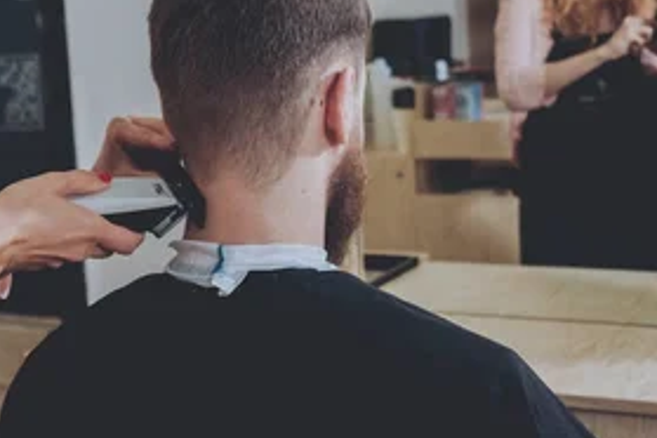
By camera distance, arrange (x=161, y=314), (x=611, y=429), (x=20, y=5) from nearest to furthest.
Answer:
(x=161, y=314) → (x=611, y=429) → (x=20, y=5)

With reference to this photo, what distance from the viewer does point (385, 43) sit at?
2.32 meters

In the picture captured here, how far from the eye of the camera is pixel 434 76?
2268 millimetres

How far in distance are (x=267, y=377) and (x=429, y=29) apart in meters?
1.28

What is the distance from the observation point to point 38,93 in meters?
3.03

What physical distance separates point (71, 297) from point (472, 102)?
135 cm

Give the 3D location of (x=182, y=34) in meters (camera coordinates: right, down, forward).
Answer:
(-0.14, -0.17, 1.17)

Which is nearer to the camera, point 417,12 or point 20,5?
point 417,12

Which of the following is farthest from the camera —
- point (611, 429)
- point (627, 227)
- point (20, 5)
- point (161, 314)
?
point (20, 5)

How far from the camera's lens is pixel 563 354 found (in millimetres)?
2037

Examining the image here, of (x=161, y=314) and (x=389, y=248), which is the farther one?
(x=389, y=248)

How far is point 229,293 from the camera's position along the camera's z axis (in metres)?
1.15

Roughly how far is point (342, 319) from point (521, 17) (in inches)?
47.3

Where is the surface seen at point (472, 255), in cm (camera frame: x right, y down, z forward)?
(27, 7, 236)

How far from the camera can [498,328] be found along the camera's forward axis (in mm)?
2190

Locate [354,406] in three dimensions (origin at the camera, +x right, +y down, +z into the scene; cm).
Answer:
(2, 16, 109)

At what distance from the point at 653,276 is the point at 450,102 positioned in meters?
0.46

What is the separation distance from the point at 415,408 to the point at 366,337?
2.9 inches

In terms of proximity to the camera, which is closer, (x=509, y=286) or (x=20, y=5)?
(x=509, y=286)

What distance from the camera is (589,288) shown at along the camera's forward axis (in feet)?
7.36

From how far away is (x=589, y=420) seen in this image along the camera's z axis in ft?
6.07

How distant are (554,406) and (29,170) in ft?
7.14

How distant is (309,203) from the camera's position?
1.21m
